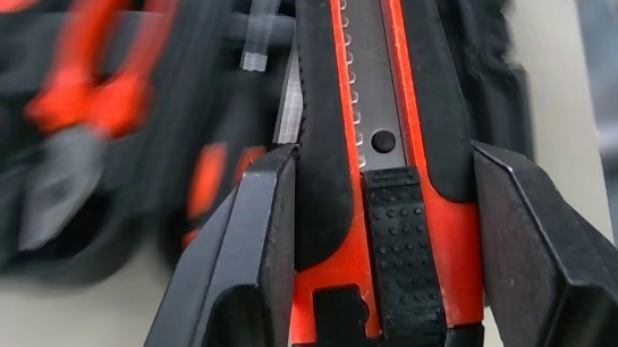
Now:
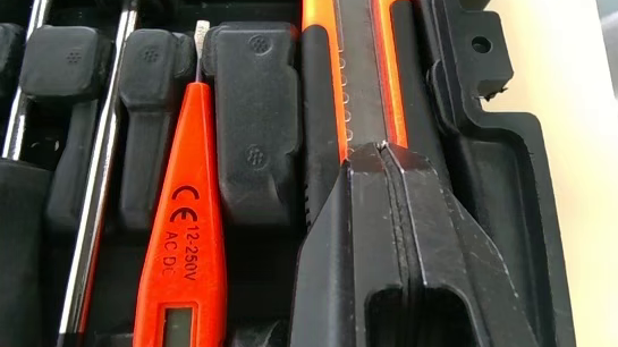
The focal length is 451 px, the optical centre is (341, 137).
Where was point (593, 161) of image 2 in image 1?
[574, 120]
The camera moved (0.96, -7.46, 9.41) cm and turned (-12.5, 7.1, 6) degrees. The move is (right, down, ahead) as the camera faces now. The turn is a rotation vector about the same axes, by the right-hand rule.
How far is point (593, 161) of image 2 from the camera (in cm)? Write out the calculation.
Match in image 1: (574, 120)
Lens distortion: small
Corrected for the turn = (574, 120) rotated by (12.5, -7.1, -6) degrees = (506, 1)
Disparity in y = 1 - 161 = -160 px
Pixels from centre = 1 - 137 = -136 px
Depth = (focal length * move down - pixels from centre * move ahead) / disparity = (451 * (-7.46) - (-136) * 9.41) / (-160) = (-3364.46 - (-1279.76)) / (-160) = -2084.7 / (-160) = 13.0 cm
